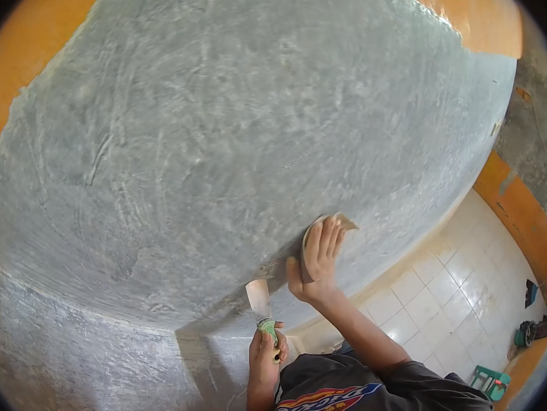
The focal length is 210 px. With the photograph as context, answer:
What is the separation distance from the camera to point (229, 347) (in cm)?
53.7

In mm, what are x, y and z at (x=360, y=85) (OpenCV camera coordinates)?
(77, -106, 152)

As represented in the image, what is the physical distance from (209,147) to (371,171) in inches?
8.28

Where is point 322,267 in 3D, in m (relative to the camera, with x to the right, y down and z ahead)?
(0.081, 0.101, 0.329)

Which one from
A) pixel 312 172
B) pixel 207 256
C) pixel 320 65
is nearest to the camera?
pixel 320 65

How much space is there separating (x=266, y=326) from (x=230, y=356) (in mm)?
325

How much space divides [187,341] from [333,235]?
397 mm

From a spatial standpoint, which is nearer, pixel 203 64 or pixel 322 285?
pixel 203 64

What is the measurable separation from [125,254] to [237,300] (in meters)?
0.258

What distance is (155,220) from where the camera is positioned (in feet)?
0.527

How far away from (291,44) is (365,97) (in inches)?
3.67

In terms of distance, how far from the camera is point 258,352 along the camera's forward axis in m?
0.304

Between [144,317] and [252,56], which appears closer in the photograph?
[252,56]

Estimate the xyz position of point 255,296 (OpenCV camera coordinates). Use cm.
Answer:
(-2.9, 15.1, 32.8)

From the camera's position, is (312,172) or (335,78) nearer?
(335,78)

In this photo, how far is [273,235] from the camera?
0.855ft

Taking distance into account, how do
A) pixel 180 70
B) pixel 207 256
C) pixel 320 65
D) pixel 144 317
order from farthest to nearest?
pixel 144 317 → pixel 207 256 → pixel 320 65 → pixel 180 70

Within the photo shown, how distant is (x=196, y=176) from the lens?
0.152 m

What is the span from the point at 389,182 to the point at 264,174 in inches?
8.93

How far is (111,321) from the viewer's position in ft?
0.735

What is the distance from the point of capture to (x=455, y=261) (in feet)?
5.632

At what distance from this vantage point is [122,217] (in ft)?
0.460

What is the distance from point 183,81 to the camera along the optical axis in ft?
0.325
